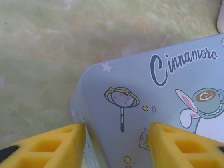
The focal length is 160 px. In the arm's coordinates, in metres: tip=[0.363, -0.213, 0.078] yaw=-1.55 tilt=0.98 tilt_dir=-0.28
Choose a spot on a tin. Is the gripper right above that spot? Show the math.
Tin: at (167, 108)
Spot straight below the gripper: (117, 121)
Error right in the image ≈ 0.034 m
Error up in the image ≈ 0.008 m
Image right, in the arm's axes = (cos(yaw), sin(yaw)) = (cos(-1.55), sin(-1.55)) = (0.021, -1.000)
Image up, in the arm's axes = (-sin(yaw), cos(yaw)) = (1.000, 0.021)
Move = error right × image right + error up × image up = 0.034 × (0.021, -1.000) + 0.008 × (1.000, 0.021) = (0.009, -0.034) m
Goal = tip + move = (0.363, -0.213) + (0.009, -0.034) = (0.372, -0.247) m
Length of the move = √(0.009² + (-0.034)²) = 0.035 m
Lined up (within 0.02 m)? 0.035 ≥ 0.02, so no
